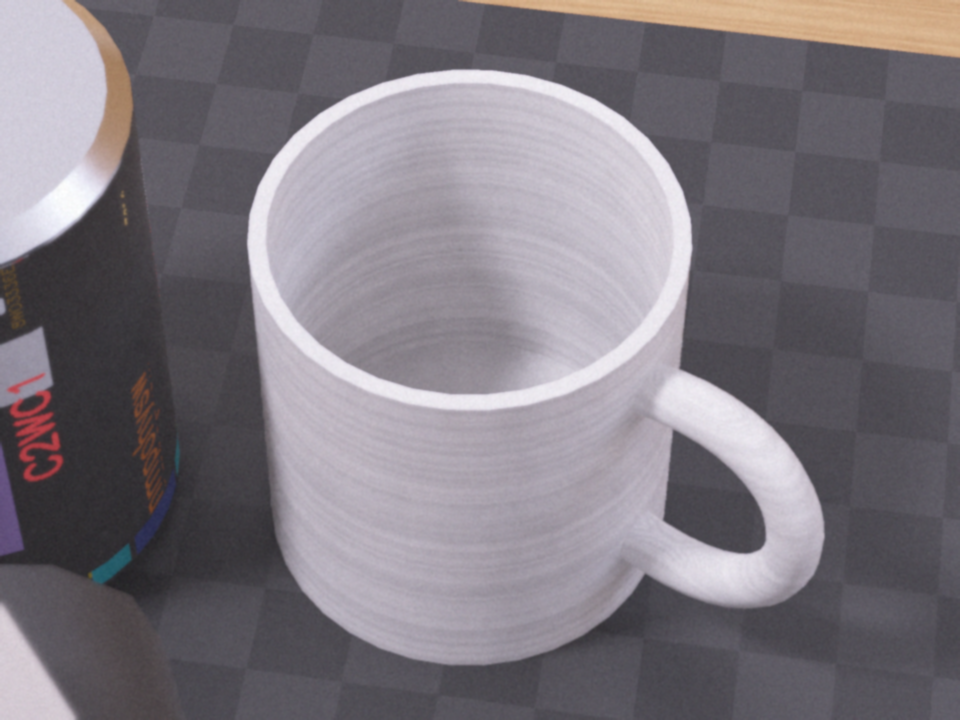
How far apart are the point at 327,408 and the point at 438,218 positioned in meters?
0.072

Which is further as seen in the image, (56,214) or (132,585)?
(132,585)

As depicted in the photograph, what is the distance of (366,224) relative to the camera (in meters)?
0.534

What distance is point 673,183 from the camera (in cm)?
49.6

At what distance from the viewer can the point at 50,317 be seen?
0.469 meters

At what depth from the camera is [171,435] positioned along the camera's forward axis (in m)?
0.538

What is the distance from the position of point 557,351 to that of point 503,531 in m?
0.079

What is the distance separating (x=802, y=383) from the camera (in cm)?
57.1

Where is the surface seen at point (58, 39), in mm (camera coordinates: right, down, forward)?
(-72, -54, 477)

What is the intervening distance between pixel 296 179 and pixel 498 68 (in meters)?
0.130

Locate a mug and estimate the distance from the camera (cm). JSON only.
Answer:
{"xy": [489, 297], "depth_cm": 56.0}

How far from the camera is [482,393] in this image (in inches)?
22.21

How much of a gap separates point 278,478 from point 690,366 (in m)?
0.098

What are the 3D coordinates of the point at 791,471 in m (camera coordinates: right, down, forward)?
(0.053, 0.019, 0.479)

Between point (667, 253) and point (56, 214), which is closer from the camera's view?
point (56, 214)

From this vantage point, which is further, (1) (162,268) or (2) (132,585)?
(1) (162,268)

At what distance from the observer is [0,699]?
0.816ft

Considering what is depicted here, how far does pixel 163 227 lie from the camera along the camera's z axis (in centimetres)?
59.5
